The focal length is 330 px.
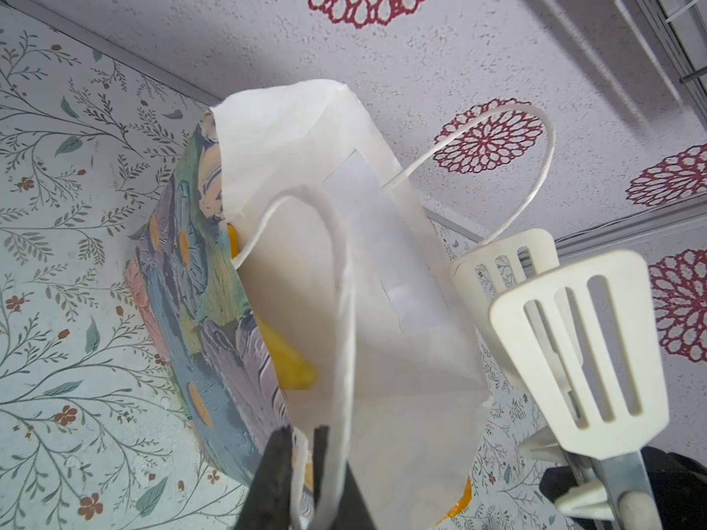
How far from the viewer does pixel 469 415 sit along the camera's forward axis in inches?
8.26

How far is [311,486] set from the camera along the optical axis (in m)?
0.069

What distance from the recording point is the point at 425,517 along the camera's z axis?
0.165m

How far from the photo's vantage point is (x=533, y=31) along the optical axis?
0.447 m

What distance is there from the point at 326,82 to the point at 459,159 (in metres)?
0.517

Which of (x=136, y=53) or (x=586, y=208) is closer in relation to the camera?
(x=136, y=53)

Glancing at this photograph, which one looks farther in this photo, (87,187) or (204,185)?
(87,187)

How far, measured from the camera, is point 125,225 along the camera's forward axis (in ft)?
1.111

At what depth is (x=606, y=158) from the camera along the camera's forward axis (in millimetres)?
671

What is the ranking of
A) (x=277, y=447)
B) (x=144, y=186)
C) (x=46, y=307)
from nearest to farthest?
1. (x=277, y=447)
2. (x=46, y=307)
3. (x=144, y=186)

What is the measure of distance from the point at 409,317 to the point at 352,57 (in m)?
0.374

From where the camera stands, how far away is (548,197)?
2.550 ft

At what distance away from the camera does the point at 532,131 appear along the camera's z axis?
0.603 m

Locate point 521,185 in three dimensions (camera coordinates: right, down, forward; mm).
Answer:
(340, -155, 737)

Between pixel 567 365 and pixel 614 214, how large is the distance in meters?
0.872

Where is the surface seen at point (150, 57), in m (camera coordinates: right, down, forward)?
(-0.285, -0.274, 0.421)

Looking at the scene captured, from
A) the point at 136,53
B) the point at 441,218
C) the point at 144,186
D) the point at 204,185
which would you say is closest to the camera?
the point at 204,185

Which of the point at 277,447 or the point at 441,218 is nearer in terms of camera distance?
the point at 277,447

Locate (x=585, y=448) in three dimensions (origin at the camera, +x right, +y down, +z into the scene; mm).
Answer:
(99, 74, 162)

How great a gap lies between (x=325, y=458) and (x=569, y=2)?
536 millimetres

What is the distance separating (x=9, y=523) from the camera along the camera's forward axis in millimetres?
228

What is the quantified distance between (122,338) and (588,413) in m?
0.368

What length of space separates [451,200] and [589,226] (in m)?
0.375
